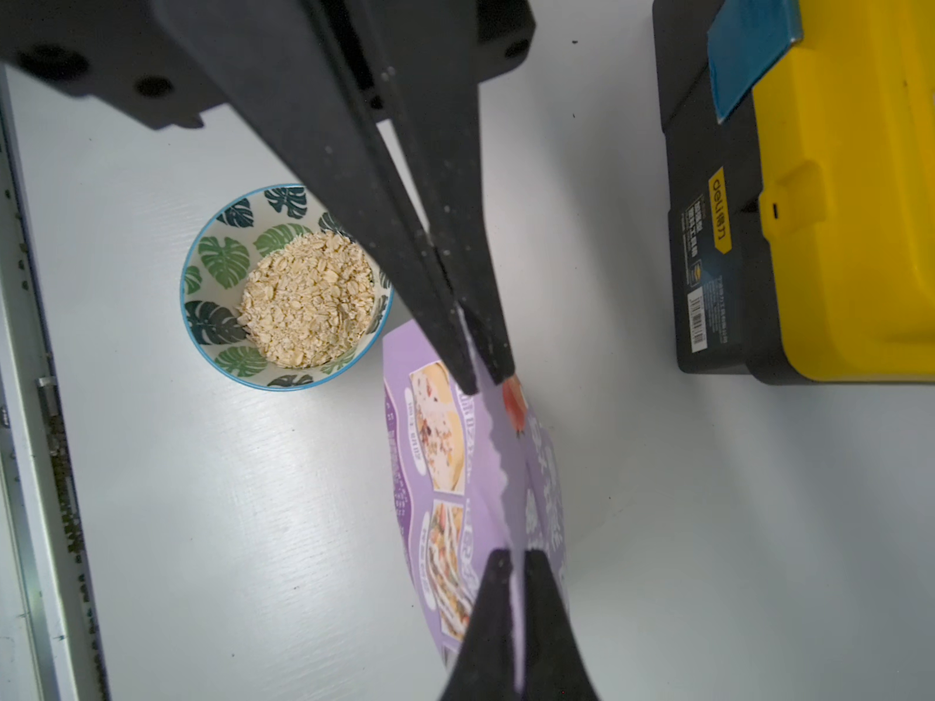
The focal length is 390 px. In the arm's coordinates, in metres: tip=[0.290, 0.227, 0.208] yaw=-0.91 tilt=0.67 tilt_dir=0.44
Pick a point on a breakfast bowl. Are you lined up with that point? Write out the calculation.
Breakfast bowl: at (221, 260)
Going straight down, the gripper lands at: (470, 474)
Error right in the image ≈ -0.163 m
Error up in the image ≈ 0.126 m
Image right, in the arm's axes = (cos(yaw), sin(yaw)) = (cos(-0.91), sin(-0.91)) = (0.614, -0.790)
Image up, in the arm's axes = (-sin(yaw), cos(yaw)) = (0.790, 0.614)
Move = error right × image right + error up × image up = -0.163 × (0.614, -0.790) + 0.126 × (0.790, 0.614) = (-0.001, 0.206) m
Target = tip + move = (0.290, 0.227) + (-0.001, 0.206) = (0.289, 0.433) m
Length of the move = √((-0.001)² + 0.206²) = 0.206 m
Lined up (within 0.02 m)? 0.206 ≥ 0.02, so no
